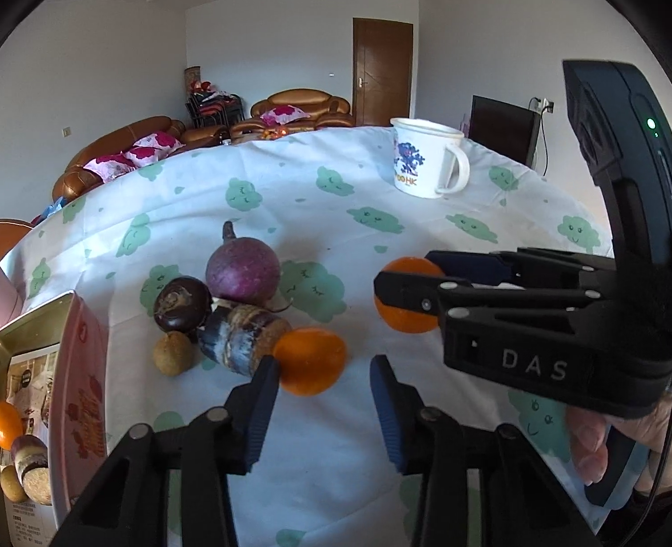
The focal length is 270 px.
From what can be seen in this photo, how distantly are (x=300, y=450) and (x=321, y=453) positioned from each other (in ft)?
0.03

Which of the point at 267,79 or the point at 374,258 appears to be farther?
the point at 267,79

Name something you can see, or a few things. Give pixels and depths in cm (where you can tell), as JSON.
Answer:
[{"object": "smaller orange", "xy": [310, 361], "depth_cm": 12.1}, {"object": "brown longan", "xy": [175, 353], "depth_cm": 13.0}, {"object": "round purple radish", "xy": [243, 271], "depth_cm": 15.4}, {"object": "dark water chestnut", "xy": [183, 303]}]

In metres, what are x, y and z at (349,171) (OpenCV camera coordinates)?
(0.021, -0.147, 0.372)

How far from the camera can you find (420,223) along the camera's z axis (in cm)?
28.2

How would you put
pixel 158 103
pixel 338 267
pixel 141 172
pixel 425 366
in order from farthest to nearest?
pixel 158 103
pixel 141 172
pixel 338 267
pixel 425 366

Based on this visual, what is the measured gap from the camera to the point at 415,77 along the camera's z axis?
10.549ft

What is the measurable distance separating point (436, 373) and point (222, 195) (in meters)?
0.31

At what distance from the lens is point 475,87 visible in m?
1.98

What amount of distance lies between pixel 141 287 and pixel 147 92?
150.93 inches

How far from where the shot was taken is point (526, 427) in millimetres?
112

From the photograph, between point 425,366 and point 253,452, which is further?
point 425,366

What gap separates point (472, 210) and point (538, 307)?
0.29m

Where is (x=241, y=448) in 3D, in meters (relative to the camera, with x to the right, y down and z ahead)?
(-0.027, 0.050, 0.062)

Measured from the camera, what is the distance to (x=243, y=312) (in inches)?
5.28

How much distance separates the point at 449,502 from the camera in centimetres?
4.0

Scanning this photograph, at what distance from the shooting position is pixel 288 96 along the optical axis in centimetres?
311.7

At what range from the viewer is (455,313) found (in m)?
0.08
